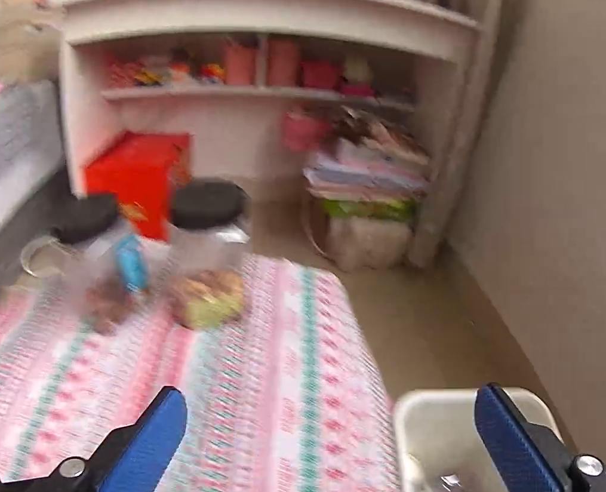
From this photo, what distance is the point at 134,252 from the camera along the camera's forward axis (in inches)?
16.96

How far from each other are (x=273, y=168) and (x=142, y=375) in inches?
41.21

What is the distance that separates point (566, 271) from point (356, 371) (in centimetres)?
51.5

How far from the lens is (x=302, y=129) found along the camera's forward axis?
1.09 meters

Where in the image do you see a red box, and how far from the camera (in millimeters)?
(136, 174), 904 millimeters

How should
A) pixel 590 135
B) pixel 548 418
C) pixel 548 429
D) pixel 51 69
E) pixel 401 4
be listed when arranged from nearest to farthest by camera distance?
pixel 548 429
pixel 548 418
pixel 590 135
pixel 401 4
pixel 51 69

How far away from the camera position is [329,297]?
54.0cm

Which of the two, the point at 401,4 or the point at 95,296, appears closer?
the point at 95,296

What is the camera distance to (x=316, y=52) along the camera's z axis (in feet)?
3.40

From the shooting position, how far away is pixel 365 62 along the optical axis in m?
0.98

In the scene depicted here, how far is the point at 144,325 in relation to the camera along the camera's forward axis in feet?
1.48

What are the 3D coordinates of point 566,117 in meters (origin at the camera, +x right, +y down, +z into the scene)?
(0.550, -0.296, 0.600)

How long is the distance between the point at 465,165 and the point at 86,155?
103.8cm

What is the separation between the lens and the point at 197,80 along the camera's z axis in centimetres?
100.5

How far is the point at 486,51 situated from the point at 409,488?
0.90 metres

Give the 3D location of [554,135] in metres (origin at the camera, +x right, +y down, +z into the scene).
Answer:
(0.543, -0.263, 0.642)

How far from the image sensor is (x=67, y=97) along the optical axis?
74.1 centimetres

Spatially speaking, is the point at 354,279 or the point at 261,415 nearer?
the point at 261,415
